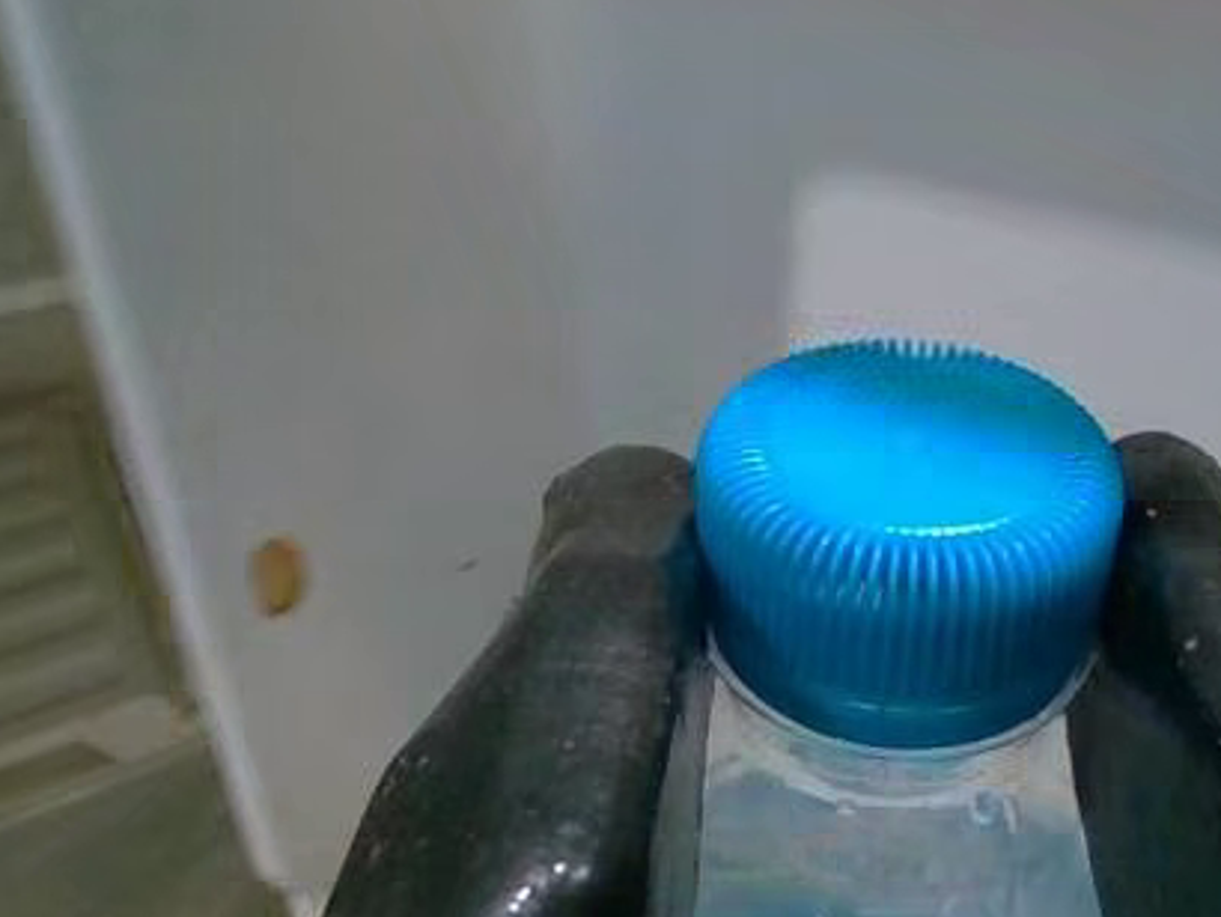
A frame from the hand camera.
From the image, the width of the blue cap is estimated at 3 centimeters.
